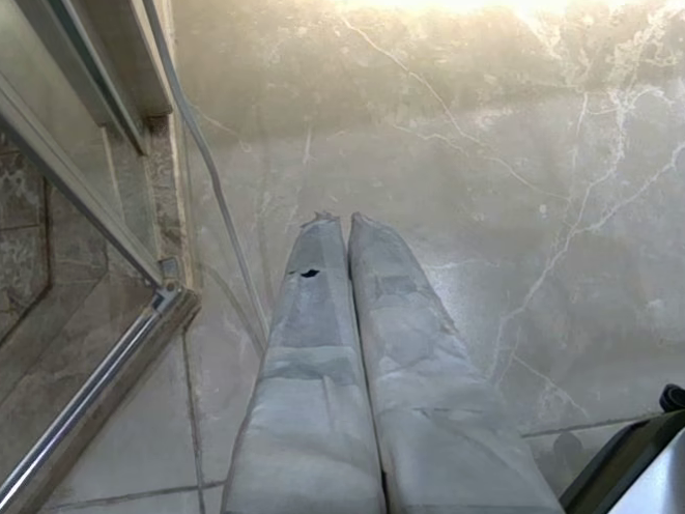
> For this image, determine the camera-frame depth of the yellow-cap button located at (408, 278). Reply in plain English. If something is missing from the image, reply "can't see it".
can't see it
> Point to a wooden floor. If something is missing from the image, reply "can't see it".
can't see it
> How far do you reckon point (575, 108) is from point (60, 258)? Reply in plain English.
Roughly 17.6 in.
